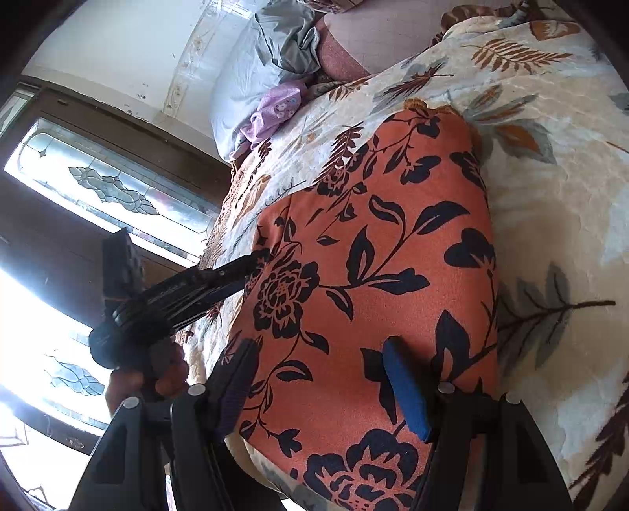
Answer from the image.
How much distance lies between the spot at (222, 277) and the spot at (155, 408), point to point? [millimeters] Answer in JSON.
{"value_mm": 144}
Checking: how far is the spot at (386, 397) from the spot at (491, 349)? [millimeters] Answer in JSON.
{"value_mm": 53}
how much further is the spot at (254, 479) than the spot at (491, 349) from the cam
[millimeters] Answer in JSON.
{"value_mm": 137}
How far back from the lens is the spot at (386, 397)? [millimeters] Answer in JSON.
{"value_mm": 100}
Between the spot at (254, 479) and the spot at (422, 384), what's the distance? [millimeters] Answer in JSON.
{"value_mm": 280}
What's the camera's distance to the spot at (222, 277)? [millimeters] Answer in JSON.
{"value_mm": 198}
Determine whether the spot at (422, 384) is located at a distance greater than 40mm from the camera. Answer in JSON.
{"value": true}
